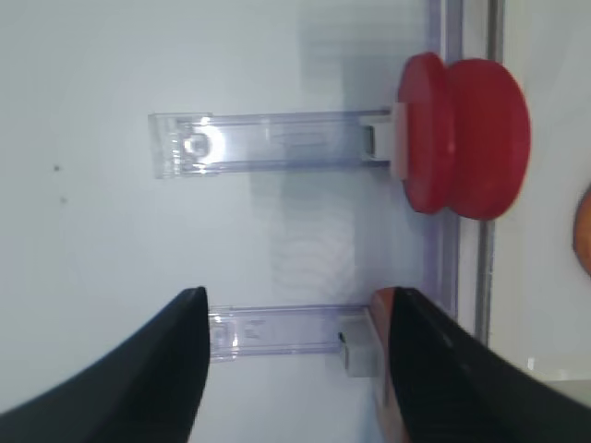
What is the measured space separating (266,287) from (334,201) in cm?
7.3

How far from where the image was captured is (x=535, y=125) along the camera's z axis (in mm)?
277

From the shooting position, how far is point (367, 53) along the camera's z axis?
0.267 m

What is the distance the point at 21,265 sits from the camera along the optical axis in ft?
0.967

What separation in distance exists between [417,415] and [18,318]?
29.6 centimetres

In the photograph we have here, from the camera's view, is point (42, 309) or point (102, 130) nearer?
point (102, 130)

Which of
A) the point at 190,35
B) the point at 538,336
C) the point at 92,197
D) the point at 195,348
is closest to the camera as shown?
the point at 195,348

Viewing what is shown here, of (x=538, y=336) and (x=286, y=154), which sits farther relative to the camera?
(x=538, y=336)

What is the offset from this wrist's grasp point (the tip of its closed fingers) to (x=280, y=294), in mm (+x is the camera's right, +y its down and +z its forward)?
(-12, 35, 180)

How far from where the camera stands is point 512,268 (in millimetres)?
298

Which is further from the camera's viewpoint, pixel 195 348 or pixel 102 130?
pixel 102 130

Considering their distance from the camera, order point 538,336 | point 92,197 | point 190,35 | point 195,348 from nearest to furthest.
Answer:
point 195,348 → point 190,35 → point 92,197 → point 538,336

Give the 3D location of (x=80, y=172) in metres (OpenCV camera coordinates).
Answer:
(-0.133, -0.018, 0.281)

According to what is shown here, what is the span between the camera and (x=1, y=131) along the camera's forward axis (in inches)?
10.84

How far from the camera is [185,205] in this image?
0.941 feet

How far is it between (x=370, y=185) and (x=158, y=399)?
220mm

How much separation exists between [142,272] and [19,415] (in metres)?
0.242

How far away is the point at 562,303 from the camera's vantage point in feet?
0.999

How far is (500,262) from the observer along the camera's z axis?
0.297 meters

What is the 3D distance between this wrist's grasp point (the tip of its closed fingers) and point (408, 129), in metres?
0.139

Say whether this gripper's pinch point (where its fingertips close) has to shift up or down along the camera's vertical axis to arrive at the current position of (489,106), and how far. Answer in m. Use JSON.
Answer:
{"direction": "up", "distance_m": 0.070}

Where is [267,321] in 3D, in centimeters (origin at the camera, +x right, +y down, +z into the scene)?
(-2.0, 8.1, 30.5)

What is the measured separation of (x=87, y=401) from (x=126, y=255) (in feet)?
0.785

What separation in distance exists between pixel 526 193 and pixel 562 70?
7.5cm

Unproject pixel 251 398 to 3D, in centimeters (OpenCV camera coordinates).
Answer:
(-3.1, 13.8, 31.8)

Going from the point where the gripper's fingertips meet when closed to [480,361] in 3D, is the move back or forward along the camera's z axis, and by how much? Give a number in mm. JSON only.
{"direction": "back", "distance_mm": 39}

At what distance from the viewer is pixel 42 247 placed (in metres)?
0.292
